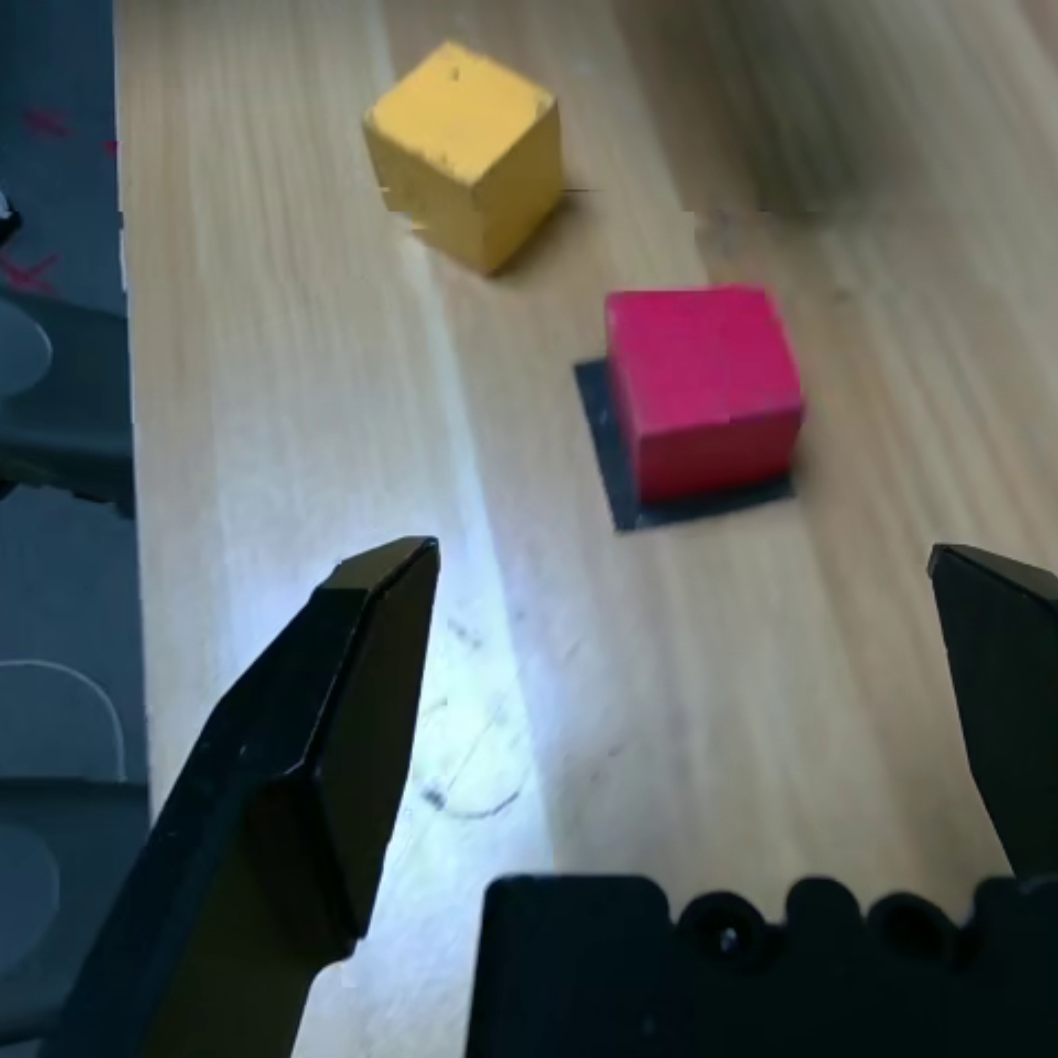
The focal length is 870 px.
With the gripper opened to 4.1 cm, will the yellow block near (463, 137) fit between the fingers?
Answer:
no
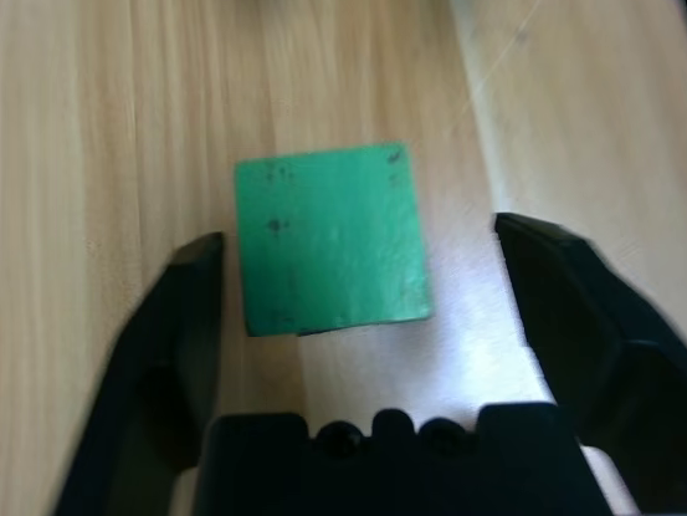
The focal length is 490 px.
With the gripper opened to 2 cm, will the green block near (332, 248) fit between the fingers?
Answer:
no
